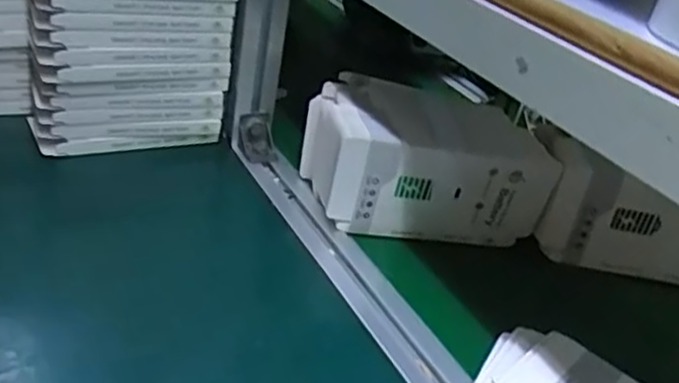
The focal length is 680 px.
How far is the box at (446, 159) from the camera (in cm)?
57.8
